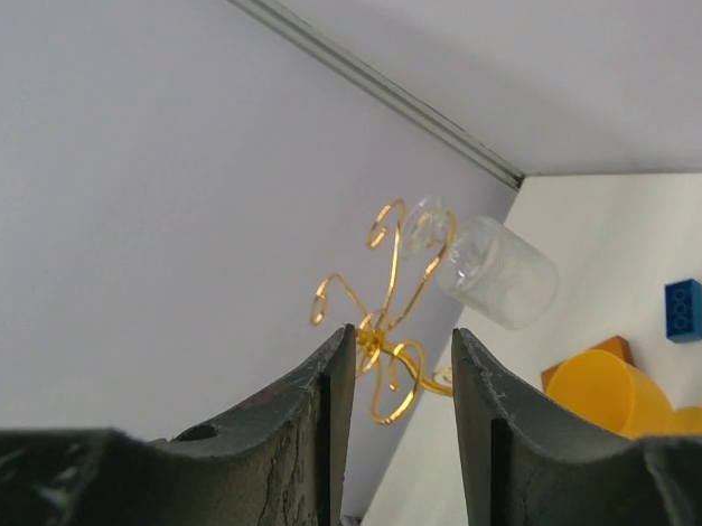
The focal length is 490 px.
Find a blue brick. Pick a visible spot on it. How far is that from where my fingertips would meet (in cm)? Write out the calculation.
Where the fingertips would meet: at (402, 337), depth: about 14.9 cm
Blue brick: at (683, 292), depth: about 51.1 cm
Ahead = object depth - fingertip depth = 51.1 - 14.9 = 36.2 cm
Right of the fingertips: about 28.8 cm
Down from the fingertips: about 0.3 cm
Total distance = sqrt(ahead^2 + right^2 + down^2) = sqrt(36.2^2 + 28.8^2 + 0.3^2) = 46.3 cm
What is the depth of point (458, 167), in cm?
90.1
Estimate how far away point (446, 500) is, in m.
0.706
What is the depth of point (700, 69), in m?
0.443
